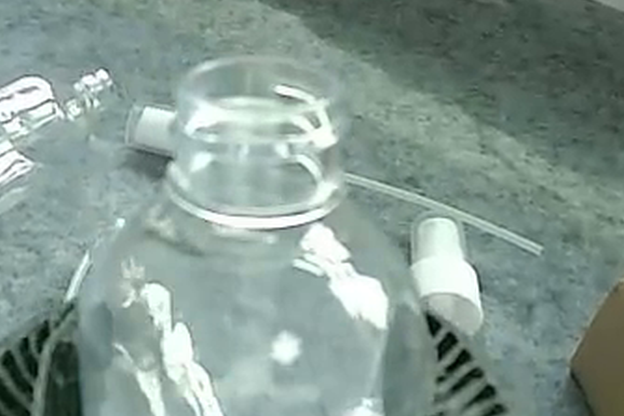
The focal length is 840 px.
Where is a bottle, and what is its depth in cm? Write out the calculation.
Location: (252, 316)
Edges: (78, 340), (421, 323)
Size in the image = sqrt((421 - 78)**2 + (340 - 323)**2) = 343 px
Actual size ~ 4.6 cm
Depth = focal length * actual size / size in the image = 840 * 4.6 / 343 = 11.3 cm
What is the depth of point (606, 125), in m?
0.363
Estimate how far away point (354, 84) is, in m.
0.368
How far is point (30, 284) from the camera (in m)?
0.267
